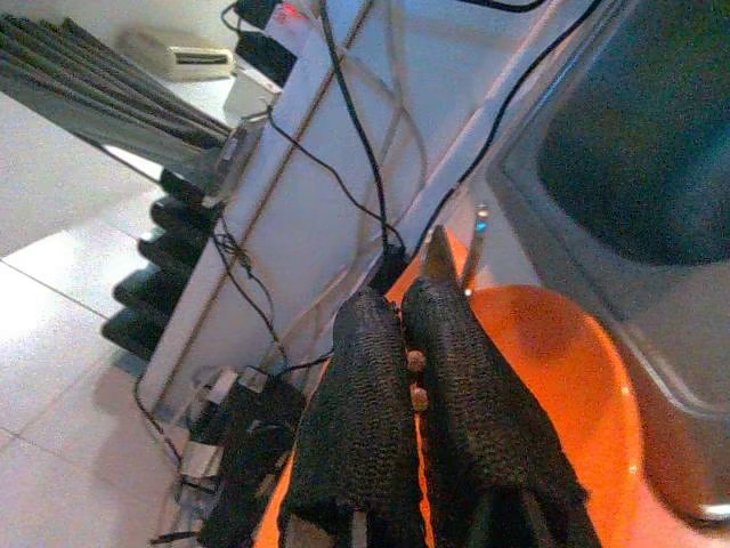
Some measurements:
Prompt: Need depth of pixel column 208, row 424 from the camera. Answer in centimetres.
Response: 66.4 centimetres

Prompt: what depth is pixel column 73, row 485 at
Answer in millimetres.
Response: 671 millimetres

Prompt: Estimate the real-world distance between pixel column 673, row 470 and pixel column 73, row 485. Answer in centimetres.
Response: 79.0 centimetres

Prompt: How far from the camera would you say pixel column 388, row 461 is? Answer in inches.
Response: 2.3 inches

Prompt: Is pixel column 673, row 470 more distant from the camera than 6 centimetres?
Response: yep

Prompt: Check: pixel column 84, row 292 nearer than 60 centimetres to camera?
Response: nope

